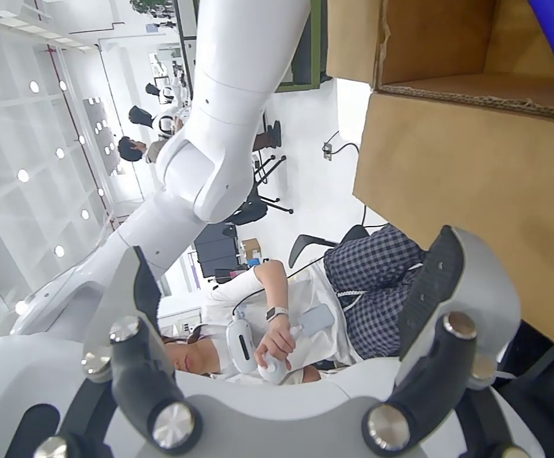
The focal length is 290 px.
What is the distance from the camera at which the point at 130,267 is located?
104mm

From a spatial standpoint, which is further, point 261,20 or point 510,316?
point 261,20

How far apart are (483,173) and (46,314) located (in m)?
0.473

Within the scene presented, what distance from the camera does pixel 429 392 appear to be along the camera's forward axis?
0.060 meters

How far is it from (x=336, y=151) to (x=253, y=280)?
4.284 feet

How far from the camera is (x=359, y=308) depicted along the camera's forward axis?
34.11 inches

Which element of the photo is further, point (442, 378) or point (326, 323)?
point (326, 323)

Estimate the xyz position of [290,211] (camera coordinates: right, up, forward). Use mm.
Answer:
(99, 168, 2884)

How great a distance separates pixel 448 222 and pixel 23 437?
1.112ft

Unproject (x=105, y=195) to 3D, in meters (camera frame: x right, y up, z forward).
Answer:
(-3.875, 0.734, 6.441)

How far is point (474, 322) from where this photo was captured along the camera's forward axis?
0.069 meters

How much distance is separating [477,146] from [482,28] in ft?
0.720

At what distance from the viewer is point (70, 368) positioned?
0.785 feet

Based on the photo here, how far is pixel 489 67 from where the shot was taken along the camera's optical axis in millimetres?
305

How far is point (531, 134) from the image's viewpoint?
0.151 meters

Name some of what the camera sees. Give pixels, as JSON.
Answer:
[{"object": "seated person", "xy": [292, 309]}]

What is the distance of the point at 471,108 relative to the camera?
0.185 m

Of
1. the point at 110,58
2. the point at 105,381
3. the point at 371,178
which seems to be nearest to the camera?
the point at 105,381
